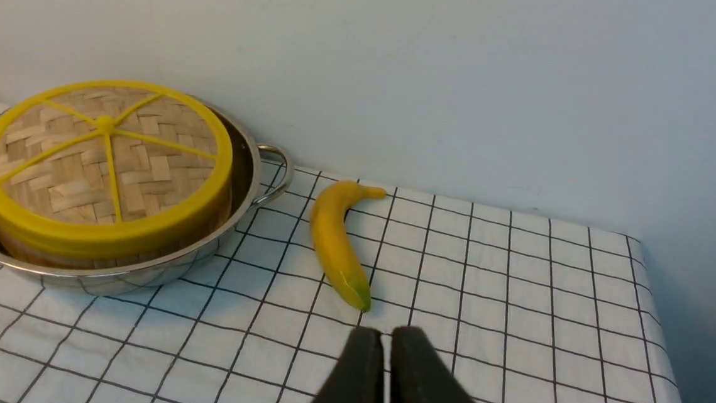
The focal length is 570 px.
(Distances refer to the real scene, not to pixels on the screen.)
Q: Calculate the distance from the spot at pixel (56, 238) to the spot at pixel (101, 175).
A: 67 mm
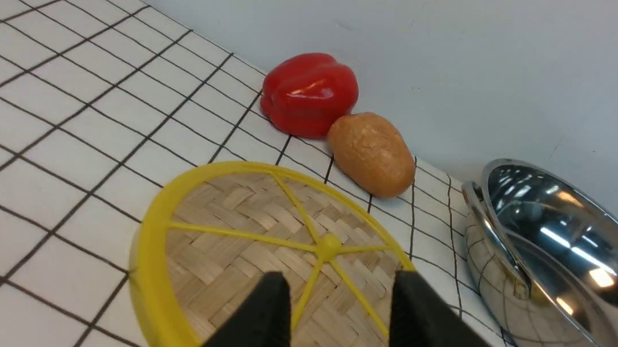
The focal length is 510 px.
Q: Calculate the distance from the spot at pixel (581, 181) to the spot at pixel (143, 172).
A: 502 mm
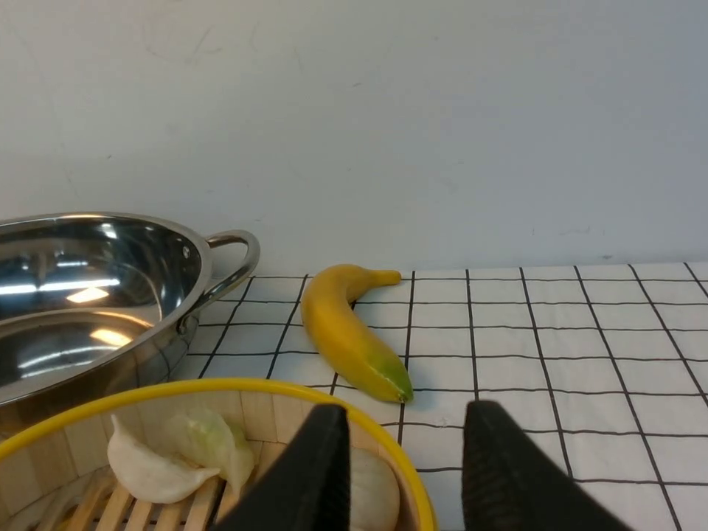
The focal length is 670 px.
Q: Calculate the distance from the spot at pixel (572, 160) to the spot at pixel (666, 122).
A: 78 mm
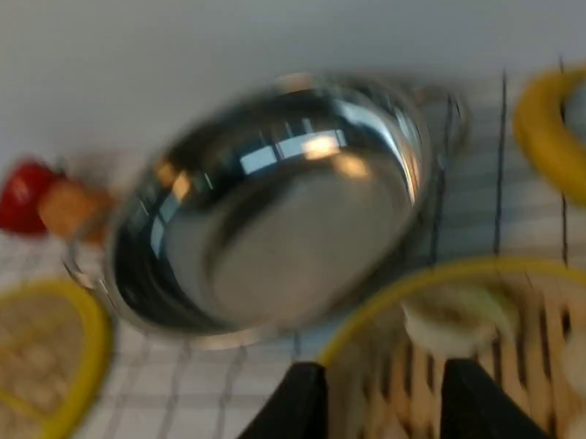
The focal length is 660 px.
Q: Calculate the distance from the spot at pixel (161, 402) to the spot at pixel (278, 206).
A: 194 mm
